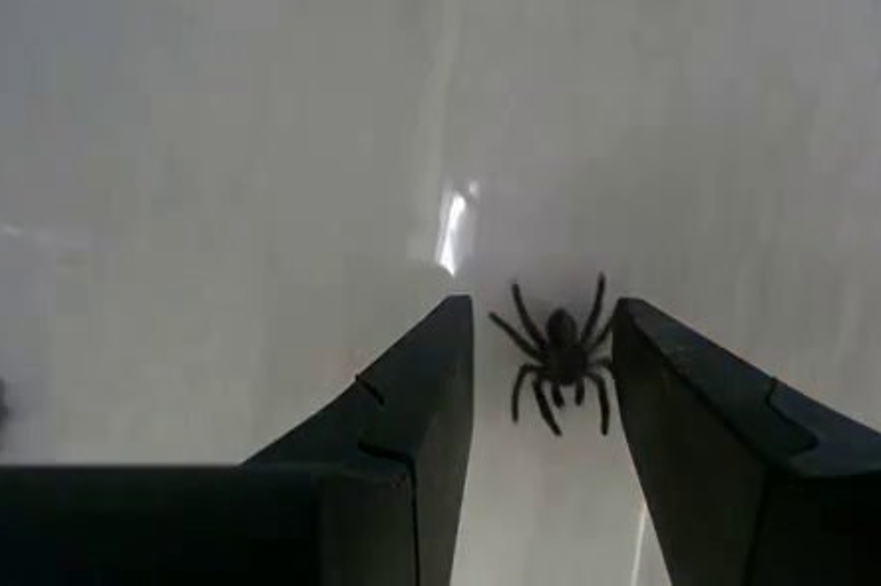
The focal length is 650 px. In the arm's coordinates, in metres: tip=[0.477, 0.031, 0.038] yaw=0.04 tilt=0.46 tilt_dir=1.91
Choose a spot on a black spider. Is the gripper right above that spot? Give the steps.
Black spider: pixel (561, 348)
Spot straight below the gripper: (565, 324)
Gap right in the picture ~ 0.000 m
Gap up in the picture ~ -0.005 m
Picture right, in the arm's axes = (cos(yaw), sin(yaw)) = (cos(0.04), sin(0.04)) = (0.999, 0.040)
Picture up, in the arm's axes = (-sin(yaw), cos(yaw)) = (-0.040, 0.999)
Move = gap right * picture right + gap up * picture up = 0.000 * (0.999, 0.040) + (-0.005) * (-0.040, 0.999) = (0.000, -0.005) m
Goal = tip + move = (0.477, 0.031) + (0.000, -0.005) = (0.477, 0.026) m
Distance to move = sqrt(0.000**2 + (-0.005)**2) = 0.005 m
Lined up (within 0.02 m)? 0.005 < 0.02, so yes
